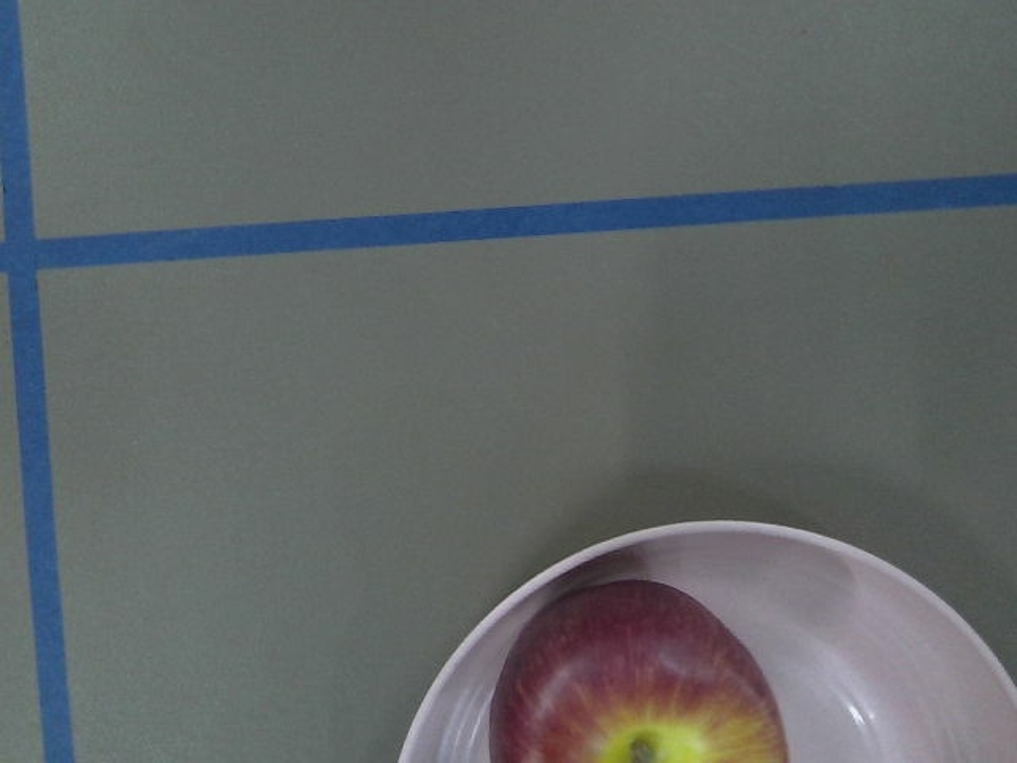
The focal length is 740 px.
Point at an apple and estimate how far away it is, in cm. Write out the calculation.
Pixel: (623, 674)
Opposite edges: (501, 671), (760, 671)
Apparent size = 760 − 501 = 259 px
True size ≈ 6.7 cm
Depth = focal length × true size / apparent size = 740 × 6.7 / 259 = 19.1 cm
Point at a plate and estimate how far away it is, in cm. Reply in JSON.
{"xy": [877, 671], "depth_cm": 23.4}
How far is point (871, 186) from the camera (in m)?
0.242
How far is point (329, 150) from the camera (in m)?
0.245
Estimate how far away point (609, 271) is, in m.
0.244
